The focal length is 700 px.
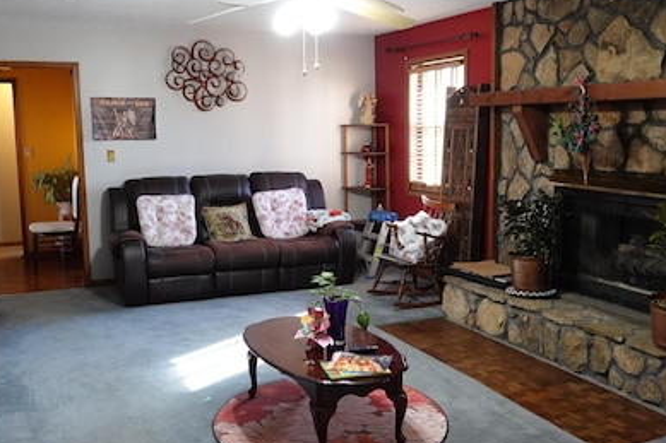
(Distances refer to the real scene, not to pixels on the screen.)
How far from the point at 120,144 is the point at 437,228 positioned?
3.02 m

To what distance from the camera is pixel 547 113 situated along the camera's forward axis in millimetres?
5052

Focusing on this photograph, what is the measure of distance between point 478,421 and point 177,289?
3.12 m

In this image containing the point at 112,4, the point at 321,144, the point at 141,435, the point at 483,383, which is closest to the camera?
the point at 141,435

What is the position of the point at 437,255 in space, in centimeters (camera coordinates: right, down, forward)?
(86, 28, 576)

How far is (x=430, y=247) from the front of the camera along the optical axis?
5737 millimetres

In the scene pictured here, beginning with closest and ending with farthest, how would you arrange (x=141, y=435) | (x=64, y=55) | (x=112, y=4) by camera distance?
(x=141, y=435)
(x=112, y=4)
(x=64, y=55)

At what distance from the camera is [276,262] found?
6.12m

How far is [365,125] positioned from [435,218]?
1.68m

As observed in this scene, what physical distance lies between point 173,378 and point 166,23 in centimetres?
347

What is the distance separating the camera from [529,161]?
521 cm

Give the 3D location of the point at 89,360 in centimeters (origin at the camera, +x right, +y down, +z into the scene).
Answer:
(-154, 88, 437)

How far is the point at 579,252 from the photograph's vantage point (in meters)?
4.84

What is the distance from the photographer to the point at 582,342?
13.3 feet

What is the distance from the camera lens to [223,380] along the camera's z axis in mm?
3979

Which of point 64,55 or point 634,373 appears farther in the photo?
point 64,55

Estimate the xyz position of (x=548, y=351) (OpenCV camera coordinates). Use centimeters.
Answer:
(132, 80, 432)

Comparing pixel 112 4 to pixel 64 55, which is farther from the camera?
pixel 64 55

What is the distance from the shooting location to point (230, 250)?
5975 mm

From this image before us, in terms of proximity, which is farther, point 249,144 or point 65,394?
point 249,144

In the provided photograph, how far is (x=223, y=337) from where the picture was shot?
4817 millimetres

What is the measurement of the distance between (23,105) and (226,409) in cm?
582

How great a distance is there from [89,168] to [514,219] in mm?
3818
